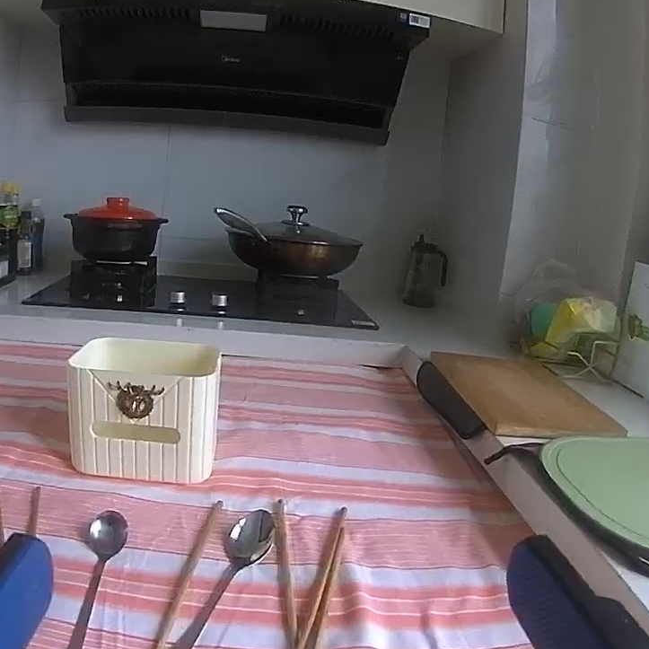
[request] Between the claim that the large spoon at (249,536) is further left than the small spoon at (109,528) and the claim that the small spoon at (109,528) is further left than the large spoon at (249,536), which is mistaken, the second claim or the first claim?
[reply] The first claim
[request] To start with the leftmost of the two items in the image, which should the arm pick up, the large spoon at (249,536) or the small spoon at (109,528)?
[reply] The small spoon
